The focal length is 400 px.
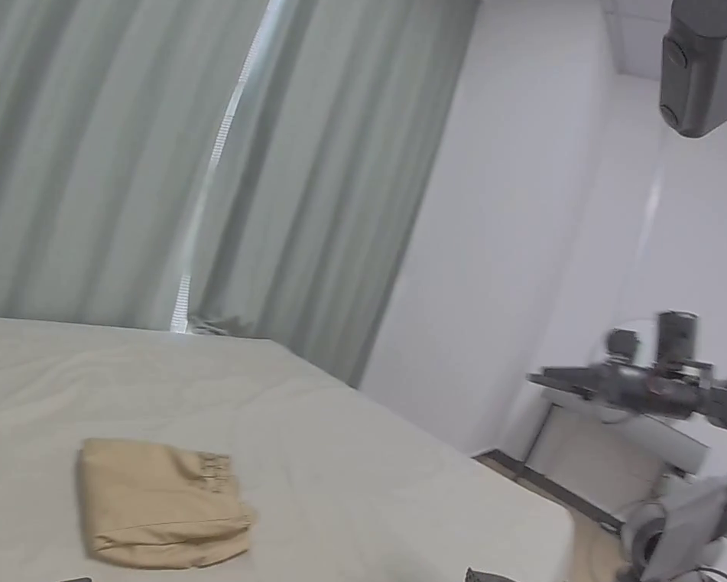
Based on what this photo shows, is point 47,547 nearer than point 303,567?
Yes

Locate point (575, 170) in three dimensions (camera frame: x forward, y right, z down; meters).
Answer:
(2.390, 1.300, -0.763)

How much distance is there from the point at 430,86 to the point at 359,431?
2.061 m

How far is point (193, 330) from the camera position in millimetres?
1539

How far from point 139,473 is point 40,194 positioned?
1.007 metres

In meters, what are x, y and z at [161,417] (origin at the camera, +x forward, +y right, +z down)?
(0.729, -0.421, 0.256)

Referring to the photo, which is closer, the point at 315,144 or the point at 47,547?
the point at 47,547

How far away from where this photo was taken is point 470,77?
8.454 ft

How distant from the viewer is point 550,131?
2.426 metres

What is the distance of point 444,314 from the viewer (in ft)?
8.052

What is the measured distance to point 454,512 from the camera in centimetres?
80.9

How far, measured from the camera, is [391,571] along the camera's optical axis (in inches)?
20.71

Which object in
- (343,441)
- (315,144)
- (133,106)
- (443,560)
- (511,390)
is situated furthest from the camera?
(511,390)

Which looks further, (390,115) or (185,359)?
(390,115)

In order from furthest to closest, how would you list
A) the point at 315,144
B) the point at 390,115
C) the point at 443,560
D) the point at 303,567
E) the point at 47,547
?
the point at 390,115 > the point at 315,144 > the point at 443,560 > the point at 303,567 > the point at 47,547

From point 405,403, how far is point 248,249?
1.399 m

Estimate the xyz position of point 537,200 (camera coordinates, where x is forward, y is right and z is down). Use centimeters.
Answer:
(241.1, 105.2, -56.3)

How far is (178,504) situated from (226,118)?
55.07 inches

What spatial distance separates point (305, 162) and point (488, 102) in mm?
1478

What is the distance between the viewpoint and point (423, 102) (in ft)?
7.561

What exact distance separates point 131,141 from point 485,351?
6.845 ft

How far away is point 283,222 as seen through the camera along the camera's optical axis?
174.7cm

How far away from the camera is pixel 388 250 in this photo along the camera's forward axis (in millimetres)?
2375
